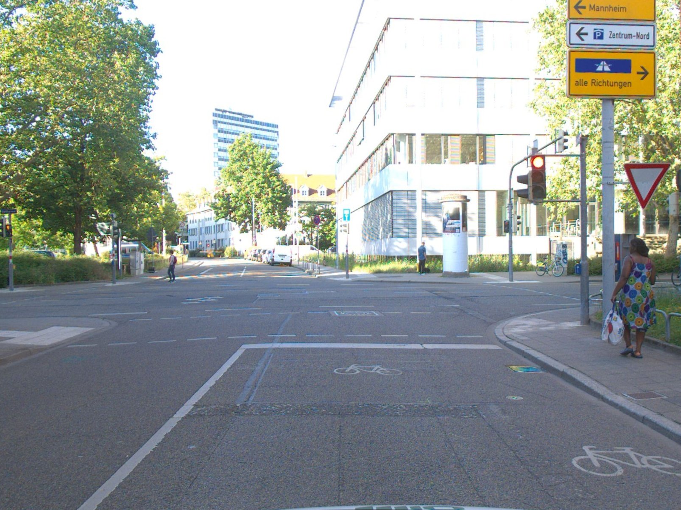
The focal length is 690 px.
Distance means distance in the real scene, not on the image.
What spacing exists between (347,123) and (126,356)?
69.7 meters

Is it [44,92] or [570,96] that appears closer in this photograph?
[570,96]

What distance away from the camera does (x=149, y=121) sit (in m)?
39.6

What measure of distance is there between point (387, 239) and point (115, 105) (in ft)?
72.9

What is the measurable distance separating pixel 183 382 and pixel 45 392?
1605 millimetres

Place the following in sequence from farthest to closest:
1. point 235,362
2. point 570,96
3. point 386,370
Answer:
point 570,96
point 235,362
point 386,370

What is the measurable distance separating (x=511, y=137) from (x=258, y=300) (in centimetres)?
3155

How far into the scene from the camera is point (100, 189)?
43.3 m

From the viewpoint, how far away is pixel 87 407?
734cm

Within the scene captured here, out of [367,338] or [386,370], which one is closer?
[386,370]

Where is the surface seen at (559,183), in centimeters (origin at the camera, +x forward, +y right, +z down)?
(3874, 1256, -391)

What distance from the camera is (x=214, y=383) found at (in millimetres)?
8249

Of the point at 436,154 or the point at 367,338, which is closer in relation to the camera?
the point at 367,338

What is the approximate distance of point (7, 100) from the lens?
3080cm

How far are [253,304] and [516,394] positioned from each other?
13.0m

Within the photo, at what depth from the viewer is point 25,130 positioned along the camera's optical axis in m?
36.7

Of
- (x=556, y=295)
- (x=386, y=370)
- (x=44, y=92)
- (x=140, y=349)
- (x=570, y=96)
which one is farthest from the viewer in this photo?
(x=44, y=92)

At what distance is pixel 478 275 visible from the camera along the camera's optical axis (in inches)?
1443

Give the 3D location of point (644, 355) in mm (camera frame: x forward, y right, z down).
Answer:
(9216, 4153, 1306)

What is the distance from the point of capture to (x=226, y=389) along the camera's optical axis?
25.5ft

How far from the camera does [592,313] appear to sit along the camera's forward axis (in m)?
15.4

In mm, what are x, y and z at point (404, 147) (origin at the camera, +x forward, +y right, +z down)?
(47853, 4501, -7185)

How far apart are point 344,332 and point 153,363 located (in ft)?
13.0
